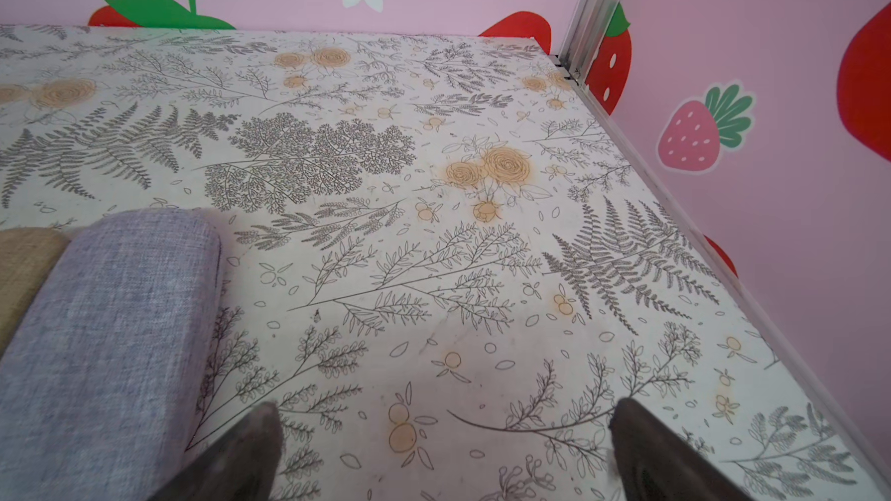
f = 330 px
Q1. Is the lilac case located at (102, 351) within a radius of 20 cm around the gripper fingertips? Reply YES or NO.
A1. YES

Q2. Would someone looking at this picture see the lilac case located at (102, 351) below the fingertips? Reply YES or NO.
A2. NO

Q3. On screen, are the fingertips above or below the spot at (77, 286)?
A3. below

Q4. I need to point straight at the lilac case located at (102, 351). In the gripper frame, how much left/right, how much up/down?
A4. 15.5 cm to the left, 2.3 cm down

